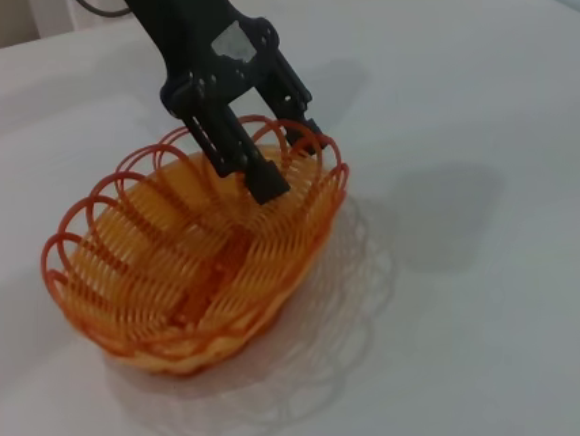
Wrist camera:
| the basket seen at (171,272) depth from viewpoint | 0.418 m |
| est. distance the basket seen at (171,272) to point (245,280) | 0.040 m |
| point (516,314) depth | 0.365 m |
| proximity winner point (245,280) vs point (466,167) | Point (245,280) |
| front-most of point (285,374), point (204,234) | Point (285,374) |
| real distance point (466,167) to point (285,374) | 0.186 m |
